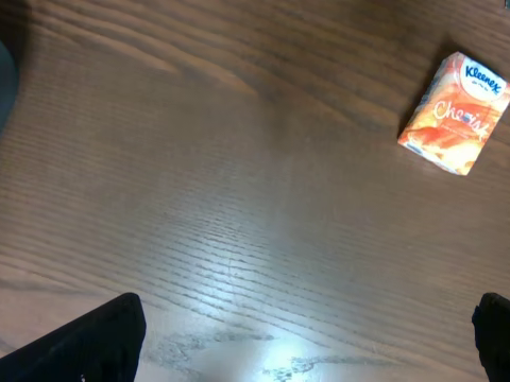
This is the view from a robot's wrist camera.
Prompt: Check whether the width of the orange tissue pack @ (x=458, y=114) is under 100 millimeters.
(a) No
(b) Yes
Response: b

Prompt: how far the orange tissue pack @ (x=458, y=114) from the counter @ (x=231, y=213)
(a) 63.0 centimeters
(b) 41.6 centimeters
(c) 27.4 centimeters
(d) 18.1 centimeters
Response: d

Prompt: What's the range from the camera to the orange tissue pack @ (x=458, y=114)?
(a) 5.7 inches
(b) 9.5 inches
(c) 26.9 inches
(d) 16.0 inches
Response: b

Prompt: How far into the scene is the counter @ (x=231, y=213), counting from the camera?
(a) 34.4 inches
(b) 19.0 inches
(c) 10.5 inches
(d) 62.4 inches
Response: c

